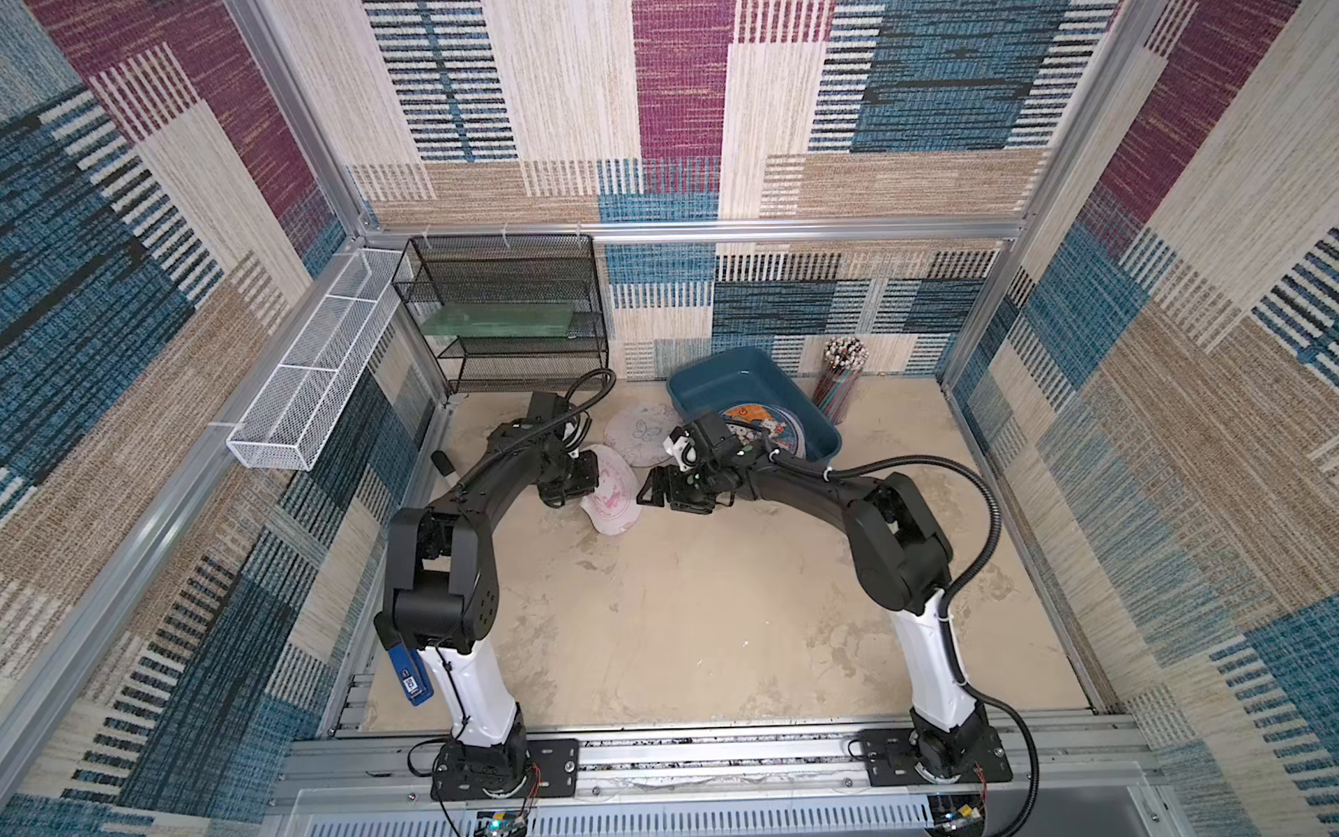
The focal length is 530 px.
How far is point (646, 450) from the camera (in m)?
1.115
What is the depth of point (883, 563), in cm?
55.4
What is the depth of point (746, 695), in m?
0.813
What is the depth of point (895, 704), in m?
0.803
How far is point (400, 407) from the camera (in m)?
1.103
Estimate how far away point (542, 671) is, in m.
0.840
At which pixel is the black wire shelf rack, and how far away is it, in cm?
(506, 317), 99.2 cm
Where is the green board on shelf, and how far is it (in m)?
(455, 320), 0.997 m
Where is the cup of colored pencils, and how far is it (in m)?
(845, 356), 1.024 m
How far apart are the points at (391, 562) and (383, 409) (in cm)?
63.7
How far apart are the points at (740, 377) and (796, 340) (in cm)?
15.0
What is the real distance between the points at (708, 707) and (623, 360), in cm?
74.1
